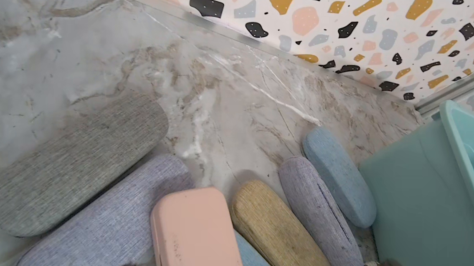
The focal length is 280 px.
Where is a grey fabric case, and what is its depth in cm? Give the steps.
Position in the image: (51, 181)
Edges: (57, 137), (96, 194)
Apparent size = sqrt((96 - 57)^2 + (194 - 137)^2) = 69 px
Actual size ≈ 5.6 cm
Distance = focal length * actual size / apparent size = 280 * 5.6 / 69 = 22.7 cm
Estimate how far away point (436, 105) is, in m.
0.758
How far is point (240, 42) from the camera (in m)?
0.470
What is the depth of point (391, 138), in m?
0.614
